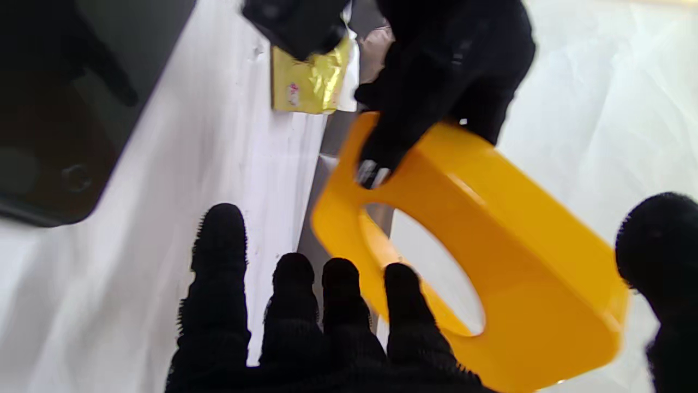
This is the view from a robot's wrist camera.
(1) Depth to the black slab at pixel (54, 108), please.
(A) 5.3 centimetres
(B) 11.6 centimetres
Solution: (B) 11.6 centimetres
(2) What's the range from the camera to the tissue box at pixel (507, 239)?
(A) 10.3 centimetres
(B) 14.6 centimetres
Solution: (B) 14.6 centimetres
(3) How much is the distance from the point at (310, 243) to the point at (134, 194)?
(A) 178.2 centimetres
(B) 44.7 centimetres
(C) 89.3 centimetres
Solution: (B) 44.7 centimetres
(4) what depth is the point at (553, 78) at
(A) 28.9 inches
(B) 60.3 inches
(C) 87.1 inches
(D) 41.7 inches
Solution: (A) 28.9 inches
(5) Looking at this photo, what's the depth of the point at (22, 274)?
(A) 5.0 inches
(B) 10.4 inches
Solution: (A) 5.0 inches
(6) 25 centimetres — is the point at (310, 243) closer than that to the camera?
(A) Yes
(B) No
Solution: (B) No
